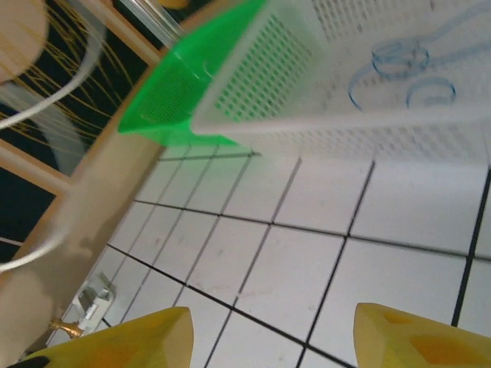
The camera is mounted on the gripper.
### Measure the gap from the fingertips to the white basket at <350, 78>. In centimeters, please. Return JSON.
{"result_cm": 38.4}

